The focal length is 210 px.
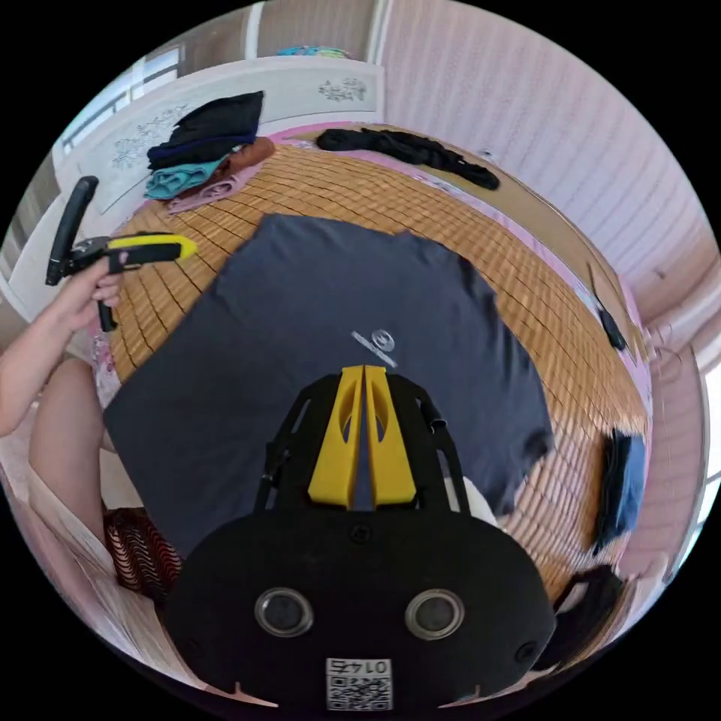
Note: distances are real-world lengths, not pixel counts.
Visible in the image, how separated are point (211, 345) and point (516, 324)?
49.0 cm

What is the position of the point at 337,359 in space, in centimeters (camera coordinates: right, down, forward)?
(-3.0, -0.8, 25.7)

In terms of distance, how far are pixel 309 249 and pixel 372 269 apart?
11.4 cm

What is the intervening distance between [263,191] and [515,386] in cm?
69.4

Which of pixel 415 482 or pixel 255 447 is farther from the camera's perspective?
pixel 255 447

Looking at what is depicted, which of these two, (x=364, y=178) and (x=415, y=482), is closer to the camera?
(x=415, y=482)

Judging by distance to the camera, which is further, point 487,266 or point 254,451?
point 487,266

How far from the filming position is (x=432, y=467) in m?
0.064

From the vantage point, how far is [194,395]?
0.705ft

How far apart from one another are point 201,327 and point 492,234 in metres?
0.654

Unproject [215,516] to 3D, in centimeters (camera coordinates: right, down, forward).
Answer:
(-17.0, 17.4, 17.1)

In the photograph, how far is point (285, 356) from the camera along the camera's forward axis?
249mm

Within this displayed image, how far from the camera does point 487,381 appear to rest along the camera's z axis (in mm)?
269

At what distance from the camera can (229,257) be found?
11.87 inches

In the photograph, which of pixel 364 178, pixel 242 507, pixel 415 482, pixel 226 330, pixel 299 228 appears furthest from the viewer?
pixel 364 178

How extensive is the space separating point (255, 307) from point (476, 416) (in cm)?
33.6

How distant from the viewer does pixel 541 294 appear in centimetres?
36.1

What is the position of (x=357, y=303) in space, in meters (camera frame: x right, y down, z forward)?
(-0.006, -0.088, 0.291)

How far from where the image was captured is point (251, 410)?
22.0 cm

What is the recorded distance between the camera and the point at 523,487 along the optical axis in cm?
21.9

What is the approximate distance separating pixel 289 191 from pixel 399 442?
0.597 metres

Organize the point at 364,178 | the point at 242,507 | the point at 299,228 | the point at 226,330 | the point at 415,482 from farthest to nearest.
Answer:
the point at 364,178 > the point at 299,228 > the point at 226,330 > the point at 242,507 > the point at 415,482

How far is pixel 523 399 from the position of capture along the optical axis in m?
0.264
